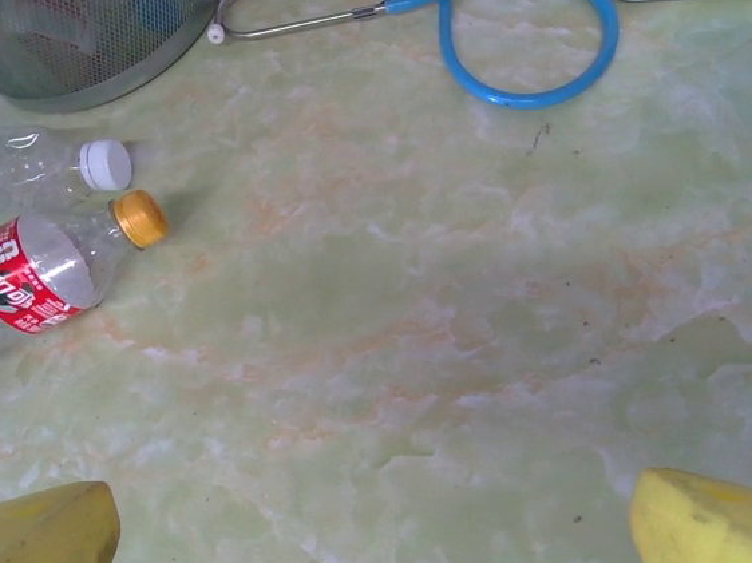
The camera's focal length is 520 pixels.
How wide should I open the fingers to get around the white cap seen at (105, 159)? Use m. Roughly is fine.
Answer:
0.03 meters
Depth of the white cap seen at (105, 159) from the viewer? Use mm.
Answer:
323 millimeters
